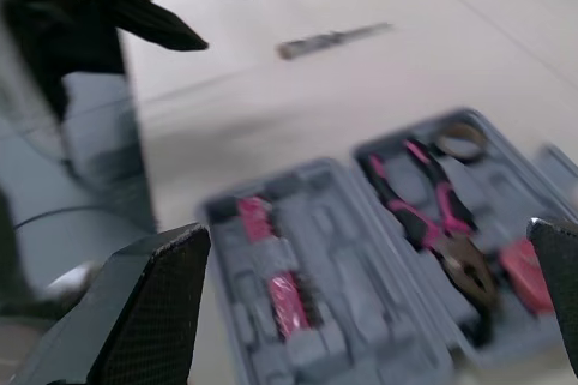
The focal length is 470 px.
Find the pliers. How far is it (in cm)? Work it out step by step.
Location: (447, 238)
Endpoints: (413, 246), (466, 209)
Size in pixels = √((466 − 413)² + (246 − 209)²) = 65 px
Real size ≈ 4.7 cm
Depth = focal length × real size ÷ size in pixels = 470 × 4.7 ÷ 65 = 34.0 cm
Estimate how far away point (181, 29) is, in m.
0.327
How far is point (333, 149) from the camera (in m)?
0.414
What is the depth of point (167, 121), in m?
0.470
